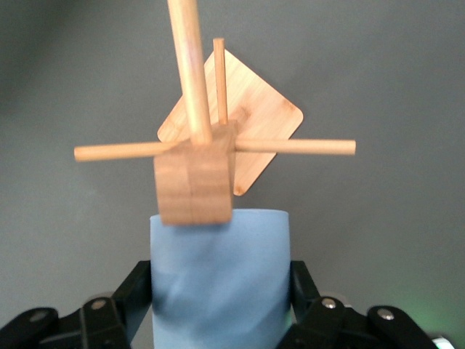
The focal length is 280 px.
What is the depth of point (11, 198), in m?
0.457
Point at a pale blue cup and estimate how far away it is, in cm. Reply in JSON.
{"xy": [220, 275], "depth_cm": 11.5}
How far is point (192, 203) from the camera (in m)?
0.095
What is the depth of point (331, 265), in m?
0.472
